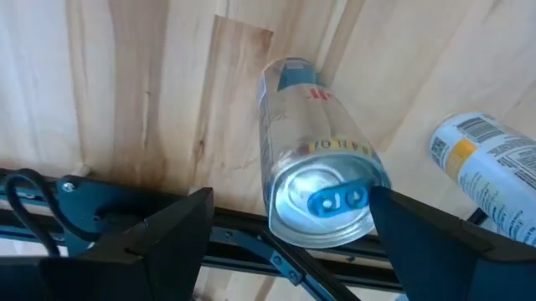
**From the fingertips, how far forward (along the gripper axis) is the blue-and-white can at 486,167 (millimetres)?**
79 millimetres

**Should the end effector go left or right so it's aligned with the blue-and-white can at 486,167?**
right

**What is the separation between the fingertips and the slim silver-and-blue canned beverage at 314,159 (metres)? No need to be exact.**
0.02 metres

